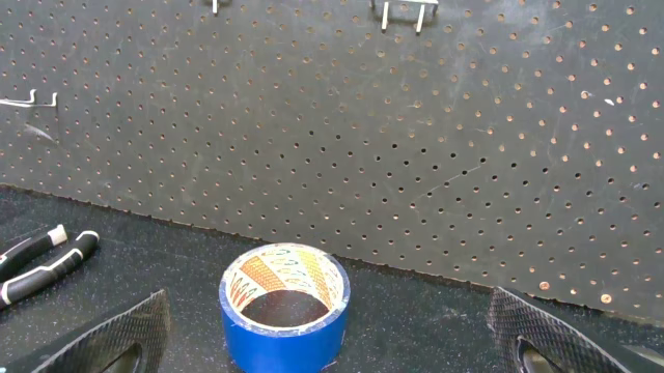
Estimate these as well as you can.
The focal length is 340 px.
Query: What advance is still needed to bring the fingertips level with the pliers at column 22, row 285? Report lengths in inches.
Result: Approximately 4.8 inches.
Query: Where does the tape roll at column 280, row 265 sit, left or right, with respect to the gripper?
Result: Left.
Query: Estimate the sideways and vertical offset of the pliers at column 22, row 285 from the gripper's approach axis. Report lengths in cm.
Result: Left 24.8 centimeters, down 12.1 centimeters.
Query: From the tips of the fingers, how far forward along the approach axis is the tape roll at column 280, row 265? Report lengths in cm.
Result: Approximately 14.2 centimeters.
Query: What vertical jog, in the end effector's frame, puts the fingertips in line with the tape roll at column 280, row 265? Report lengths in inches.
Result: Down 4.5 inches.
